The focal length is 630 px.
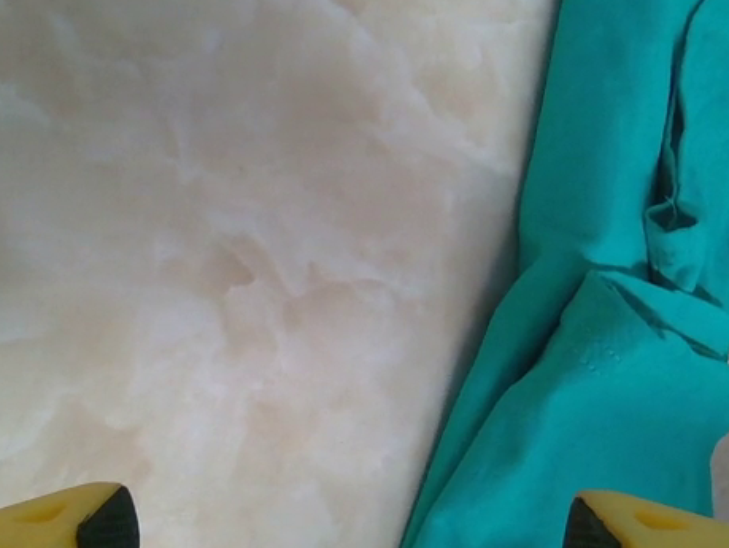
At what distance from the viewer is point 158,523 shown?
0.15 metres

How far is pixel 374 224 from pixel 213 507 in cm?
8.8

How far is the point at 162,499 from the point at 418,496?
83 mm

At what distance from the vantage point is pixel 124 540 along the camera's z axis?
89mm

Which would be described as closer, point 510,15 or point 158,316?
point 158,316

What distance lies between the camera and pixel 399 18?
0.18m

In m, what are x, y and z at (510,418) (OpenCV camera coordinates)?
(0.045, 0.045, 0.193)

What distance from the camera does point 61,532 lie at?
0.07 m

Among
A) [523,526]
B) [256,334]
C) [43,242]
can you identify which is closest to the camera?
[43,242]

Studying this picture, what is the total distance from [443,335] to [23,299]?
0.12 meters

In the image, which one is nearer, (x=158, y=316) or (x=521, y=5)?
(x=158, y=316)

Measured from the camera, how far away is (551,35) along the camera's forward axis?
22.0 cm

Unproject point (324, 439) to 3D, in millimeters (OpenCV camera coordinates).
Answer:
(-11, 47, 176)

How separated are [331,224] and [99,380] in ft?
0.23

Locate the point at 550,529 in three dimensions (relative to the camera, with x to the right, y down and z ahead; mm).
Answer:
(65, 89, 216)

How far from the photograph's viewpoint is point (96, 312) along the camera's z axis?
5.45 inches

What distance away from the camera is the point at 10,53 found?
0.13 m

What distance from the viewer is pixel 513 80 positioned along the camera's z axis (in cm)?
21.0

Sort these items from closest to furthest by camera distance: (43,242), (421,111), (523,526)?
1. (43,242)
2. (421,111)
3. (523,526)

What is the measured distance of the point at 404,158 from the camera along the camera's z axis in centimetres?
18.6

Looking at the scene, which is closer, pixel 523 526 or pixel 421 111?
pixel 421 111

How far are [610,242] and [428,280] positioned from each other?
0.06 metres

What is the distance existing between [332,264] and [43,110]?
8.0 cm
